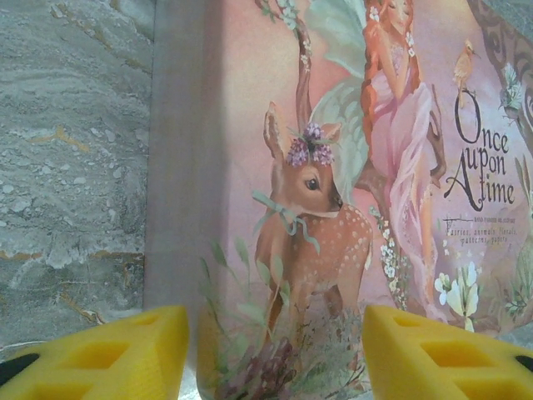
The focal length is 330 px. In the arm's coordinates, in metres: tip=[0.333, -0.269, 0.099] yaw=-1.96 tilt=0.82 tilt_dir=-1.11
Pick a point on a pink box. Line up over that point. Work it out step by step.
Pink box: at (391, 167)
Spot straight below the gripper: (275, 323)
Gap right in the image ≈ 0.049 m
Gap up in the image ≈ 0.050 m
Image right, in the arm's axes = (cos(yaw), sin(yaw)) = (cos(-1.96), sin(-1.96)) = (-0.379, -0.925)
Image up, in the arm's axes = (-sin(yaw), cos(yaw)) = (0.925, -0.379)
Move = gap right * image right + gap up * image up = 0.049 * (-0.379, -0.925) + 0.050 * (0.925, -0.379) = (0.028, -0.064) m
Goal = tip + move = (0.333, -0.269) + (0.028, -0.064) = (0.361, -0.333) m
Distance to move = sqrt(0.028^2 + (-0.064)^2) = 0.070 m
Lined up before moving (within 0.02 m)? 0.070 >= 0.02, so no
